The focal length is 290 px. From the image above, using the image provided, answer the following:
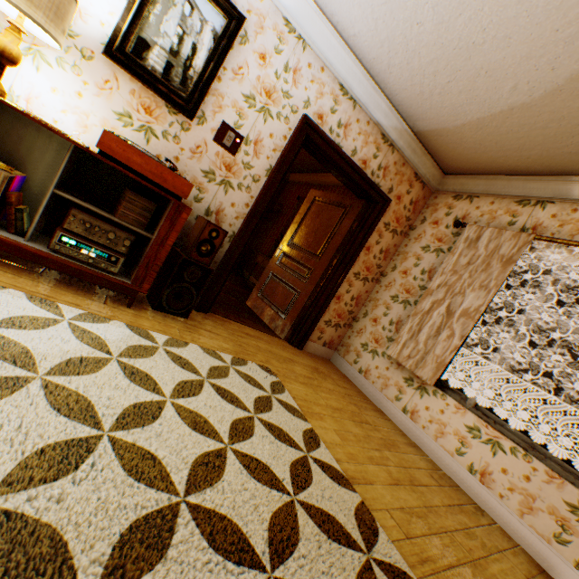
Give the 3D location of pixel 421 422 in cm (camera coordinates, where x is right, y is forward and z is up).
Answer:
(146, 321, -148)

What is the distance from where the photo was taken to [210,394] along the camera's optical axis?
1.85 meters

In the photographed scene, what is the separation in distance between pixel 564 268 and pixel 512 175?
4.17 feet

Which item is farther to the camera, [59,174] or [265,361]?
[265,361]

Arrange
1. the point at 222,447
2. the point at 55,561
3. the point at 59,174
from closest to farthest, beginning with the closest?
the point at 55,561 → the point at 222,447 → the point at 59,174

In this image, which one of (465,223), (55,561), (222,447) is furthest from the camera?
(465,223)

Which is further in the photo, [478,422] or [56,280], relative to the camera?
[478,422]

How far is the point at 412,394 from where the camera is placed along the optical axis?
3.40 m

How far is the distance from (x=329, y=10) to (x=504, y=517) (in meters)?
4.72

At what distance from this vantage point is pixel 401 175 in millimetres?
3959

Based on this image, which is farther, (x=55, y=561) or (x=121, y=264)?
(x=121, y=264)

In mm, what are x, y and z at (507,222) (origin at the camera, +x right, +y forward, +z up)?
(2516, 3348, 779)

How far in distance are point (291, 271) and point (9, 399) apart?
367cm

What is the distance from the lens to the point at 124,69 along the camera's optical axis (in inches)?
91.5

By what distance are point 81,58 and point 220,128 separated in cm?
111

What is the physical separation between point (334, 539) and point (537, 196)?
3790 millimetres

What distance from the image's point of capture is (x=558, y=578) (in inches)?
82.4

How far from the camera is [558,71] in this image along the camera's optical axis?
6.95 ft

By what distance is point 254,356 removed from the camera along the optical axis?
9.66 ft

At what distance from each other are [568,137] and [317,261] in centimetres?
279

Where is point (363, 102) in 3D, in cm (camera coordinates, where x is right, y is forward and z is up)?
(84, 331, 214)

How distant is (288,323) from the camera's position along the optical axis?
13.8 ft

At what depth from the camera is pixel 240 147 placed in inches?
115
